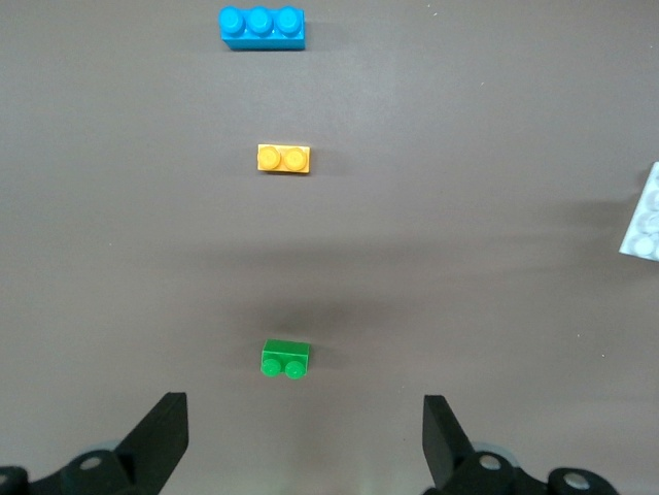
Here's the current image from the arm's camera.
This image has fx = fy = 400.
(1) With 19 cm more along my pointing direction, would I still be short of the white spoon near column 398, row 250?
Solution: not in this picture
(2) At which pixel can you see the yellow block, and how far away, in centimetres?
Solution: column 283, row 159, 48.1 cm
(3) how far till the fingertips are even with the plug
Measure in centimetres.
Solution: not in the image
